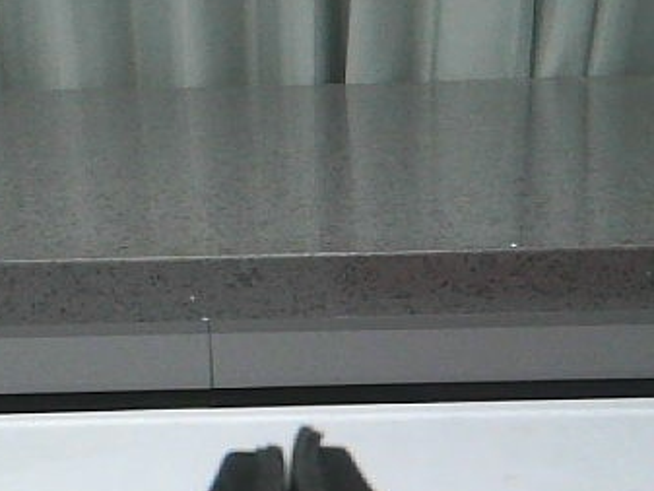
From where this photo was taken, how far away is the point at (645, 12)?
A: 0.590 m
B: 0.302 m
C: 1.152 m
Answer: C
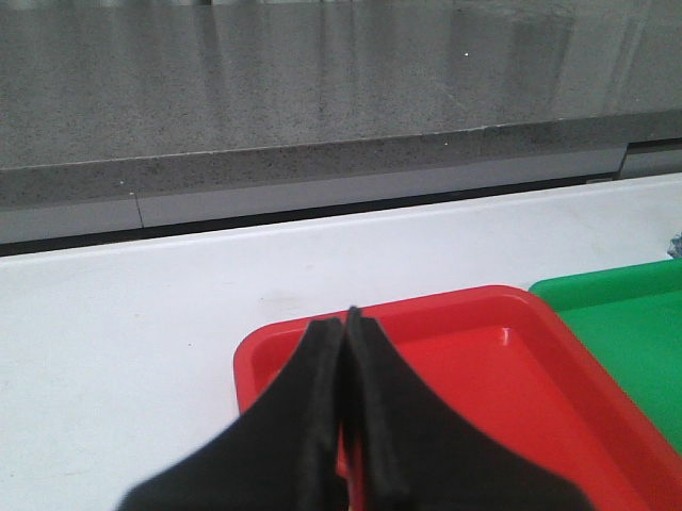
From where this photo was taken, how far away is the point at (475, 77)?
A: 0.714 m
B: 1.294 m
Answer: A
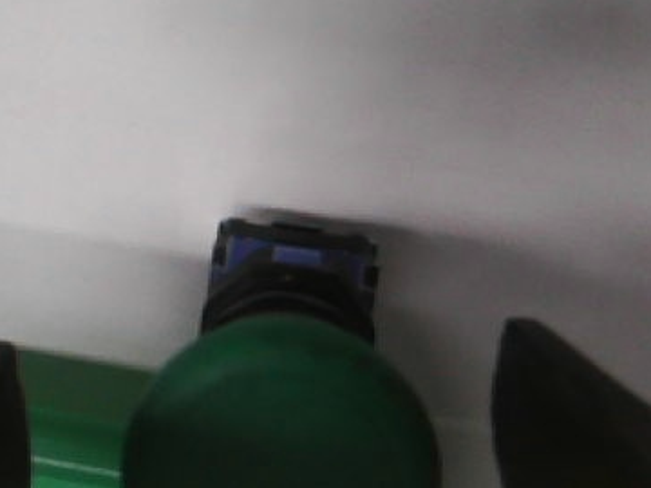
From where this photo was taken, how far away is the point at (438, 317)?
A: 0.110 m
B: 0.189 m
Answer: B
